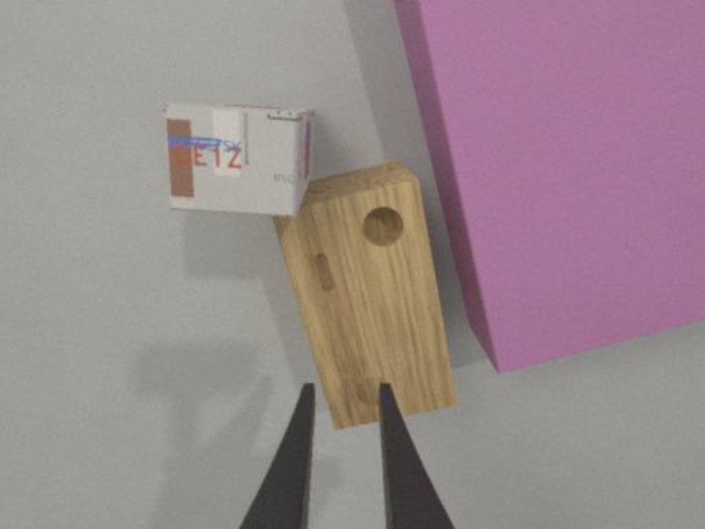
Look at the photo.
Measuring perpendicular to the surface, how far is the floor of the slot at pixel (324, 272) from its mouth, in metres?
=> 0.003
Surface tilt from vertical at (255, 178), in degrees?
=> 90
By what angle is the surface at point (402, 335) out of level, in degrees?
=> 0
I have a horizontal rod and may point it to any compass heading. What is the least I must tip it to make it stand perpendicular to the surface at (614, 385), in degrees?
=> 90
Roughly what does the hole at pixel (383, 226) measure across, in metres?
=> 0.015
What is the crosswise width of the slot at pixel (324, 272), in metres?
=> 0.005
